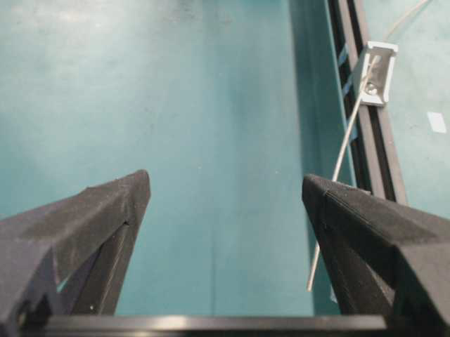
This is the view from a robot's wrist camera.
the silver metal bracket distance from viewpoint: 283 millimetres
